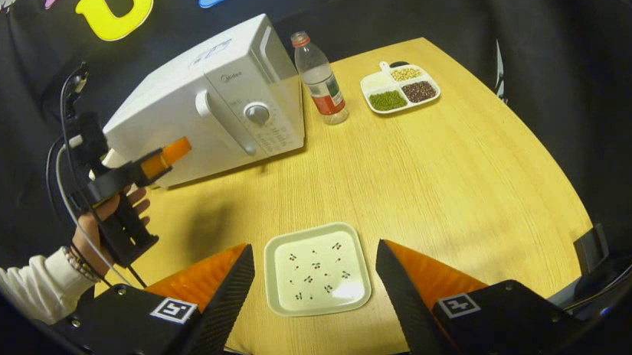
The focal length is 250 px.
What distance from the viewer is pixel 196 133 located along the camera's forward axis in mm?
413

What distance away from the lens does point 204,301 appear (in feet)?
0.28

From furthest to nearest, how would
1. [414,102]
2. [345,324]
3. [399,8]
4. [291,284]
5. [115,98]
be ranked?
[115,98] > [399,8] > [414,102] > [291,284] > [345,324]

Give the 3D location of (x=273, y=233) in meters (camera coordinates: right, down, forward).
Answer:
(-0.070, 0.108, 0.398)

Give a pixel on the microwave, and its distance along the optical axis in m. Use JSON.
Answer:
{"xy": [211, 96], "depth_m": 0.348}

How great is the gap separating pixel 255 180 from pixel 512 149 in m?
0.48

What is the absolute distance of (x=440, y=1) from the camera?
507mm

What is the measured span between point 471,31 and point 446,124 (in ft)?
1.83

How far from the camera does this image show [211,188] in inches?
20.24

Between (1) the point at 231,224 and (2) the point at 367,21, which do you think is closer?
(1) the point at 231,224

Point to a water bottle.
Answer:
(322, 80)

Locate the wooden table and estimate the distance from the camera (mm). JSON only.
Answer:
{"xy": [455, 180], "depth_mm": 332}

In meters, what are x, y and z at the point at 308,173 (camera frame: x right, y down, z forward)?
(-0.014, -0.008, 0.449)

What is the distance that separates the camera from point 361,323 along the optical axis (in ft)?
0.88

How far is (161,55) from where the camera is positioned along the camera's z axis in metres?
0.61

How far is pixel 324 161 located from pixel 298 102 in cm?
16.8

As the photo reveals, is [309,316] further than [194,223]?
No

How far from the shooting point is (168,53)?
0.61m

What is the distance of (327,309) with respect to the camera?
293 millimetres

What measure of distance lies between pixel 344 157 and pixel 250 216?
20.8 centimetres
